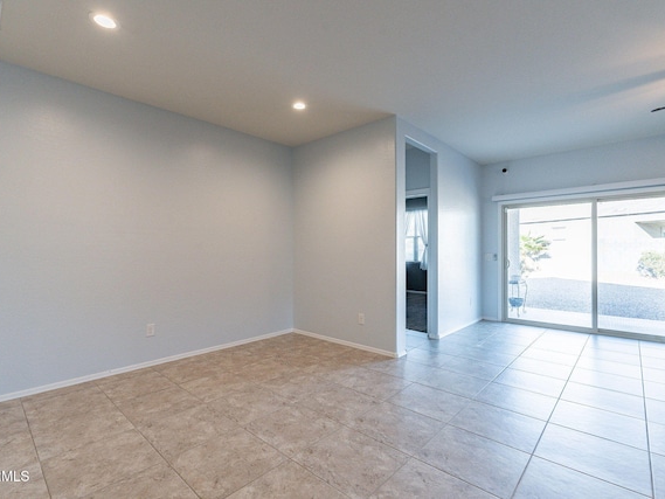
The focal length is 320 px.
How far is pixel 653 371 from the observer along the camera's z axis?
11.4 feet

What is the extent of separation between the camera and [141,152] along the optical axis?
336 centimetres

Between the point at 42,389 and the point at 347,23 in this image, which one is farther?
the point at 42,389

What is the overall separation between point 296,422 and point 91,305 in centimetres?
226

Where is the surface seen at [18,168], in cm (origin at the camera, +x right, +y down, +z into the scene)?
(-267, -68, 262)

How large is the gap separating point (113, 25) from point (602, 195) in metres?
6.24

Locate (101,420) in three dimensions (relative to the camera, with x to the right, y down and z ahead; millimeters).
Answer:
(-1691, 1245, 2278)

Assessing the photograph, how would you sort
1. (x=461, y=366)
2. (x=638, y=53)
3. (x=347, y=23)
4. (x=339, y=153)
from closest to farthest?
(x=347, y=23)
(x=638, y=53)
(x=461, y=366)
(x=339, y=153)

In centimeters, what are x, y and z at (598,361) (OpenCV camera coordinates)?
(297, 126, 374)

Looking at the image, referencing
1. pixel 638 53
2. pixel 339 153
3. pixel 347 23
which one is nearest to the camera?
pixel 347 23

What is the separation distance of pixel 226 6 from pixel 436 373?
3.55 meters

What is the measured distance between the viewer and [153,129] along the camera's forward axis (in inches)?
136

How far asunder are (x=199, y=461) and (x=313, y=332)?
2.82m

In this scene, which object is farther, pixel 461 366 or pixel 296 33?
pixel 461 366

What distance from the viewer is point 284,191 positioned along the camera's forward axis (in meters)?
4.83

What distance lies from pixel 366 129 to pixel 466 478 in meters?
3.55

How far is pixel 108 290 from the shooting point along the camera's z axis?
10.1 feet

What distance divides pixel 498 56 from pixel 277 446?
3.32m

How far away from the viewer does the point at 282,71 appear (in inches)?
111

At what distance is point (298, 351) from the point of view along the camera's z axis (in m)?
3.98

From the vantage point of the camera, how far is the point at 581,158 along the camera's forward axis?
5.09 metres

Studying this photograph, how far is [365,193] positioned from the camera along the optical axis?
4.04 meters

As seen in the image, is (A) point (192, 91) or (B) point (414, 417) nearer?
(B) point (414, 417)
